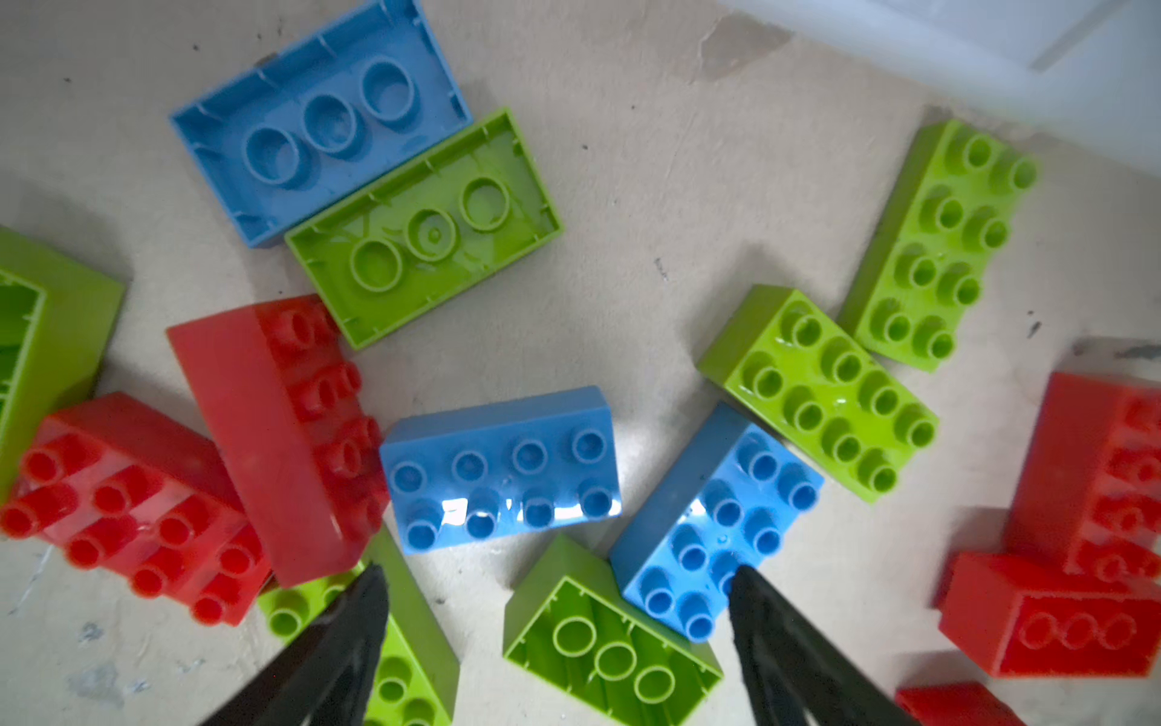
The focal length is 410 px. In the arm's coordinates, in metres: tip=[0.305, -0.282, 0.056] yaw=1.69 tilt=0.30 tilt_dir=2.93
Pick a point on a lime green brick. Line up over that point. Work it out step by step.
Lime green brick: at (427, 642)
Spot straight below the gripper: (547, 534)
Offset right in the picture ≈ -0.038 m
Offset up in the picture ≈ -0.044 m
Picture right, in the arm's axes = (cos(yaw), sin(yaw)) = (cos(1.69), sin(1.69)) = (-0.119, 0.993)
Picture up, in the arm's axes = (-sin(yaw), cos(yaw)) = (-0.993, -0.119)
Move = offset right · picture right + offset up · picture up = -0.038 · (-0.119, 0.993) + (-0.044) · (-0.993, -0.119) = (0.048, -0.032) m
New position = tip + move = (0.305, -0.282) + (0.048, -0.032) = (0.353, -0.314) m
Distance to move = √(0.048² + (-0.032)²) = 0.058 m
Lined up before moving (within 0.02 m)? 0.058 ≥ 0.02, so no
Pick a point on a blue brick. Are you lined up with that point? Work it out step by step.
Blue brick: at (715, 522)
Spot straight below the gripper: (547, 534)
Offset right in the picture ≈ 0.048 m
Offset up in the picture ≈ 0.000 m
Picture right, in the arm's axes = (cos(yaw), sin(yaw)) = (cos(1.69), sin(1.69)) = (-0.119, 0.993)
Picture up, in the arm's axes = (-sin(yaw), cos(yaw)) = (-0.993, -0.119)
Move = offset right · picture right + offset up · picture up = 0.048 · (-0.119, 0.993) + 0.000 · (-0.993, -0.119) = (-0.006, 0.048) m
New position = tip + move = (0.305, -0.282) + (-0.006, 0.048) = (0.299, -0.234) m
Distance to move = √((-0.006)² + 0.048²) = 0.048 m
Lined up (within 0.02 m)? 0.048 ≥ 0.02, so no
